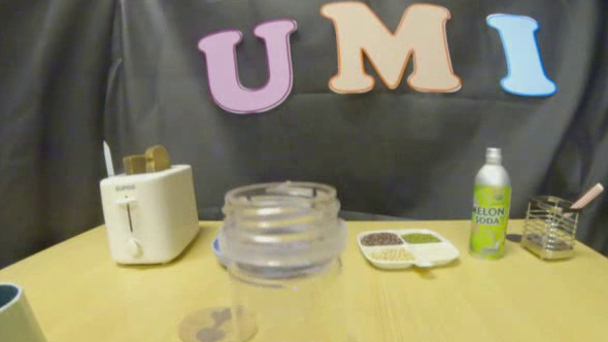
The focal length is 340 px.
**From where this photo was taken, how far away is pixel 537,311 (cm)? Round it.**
28 cm

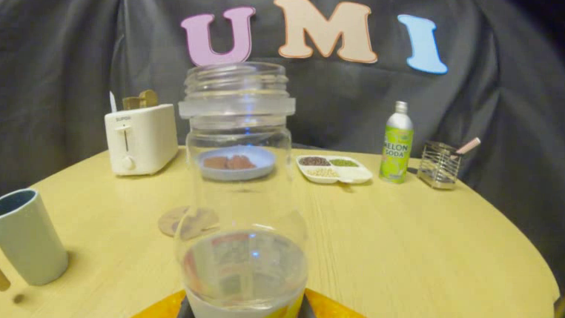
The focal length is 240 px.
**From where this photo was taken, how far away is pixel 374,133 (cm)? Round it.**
81 cm

